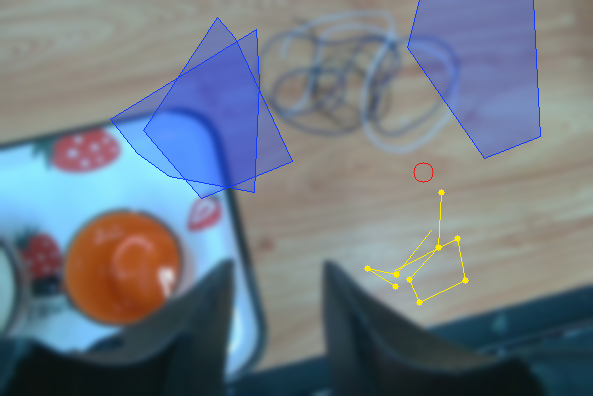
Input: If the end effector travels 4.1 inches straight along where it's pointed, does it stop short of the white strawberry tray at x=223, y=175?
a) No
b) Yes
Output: b)
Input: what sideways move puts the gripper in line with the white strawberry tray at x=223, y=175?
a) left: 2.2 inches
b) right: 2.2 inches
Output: a)
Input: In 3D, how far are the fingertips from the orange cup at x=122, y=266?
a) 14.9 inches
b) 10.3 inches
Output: b)
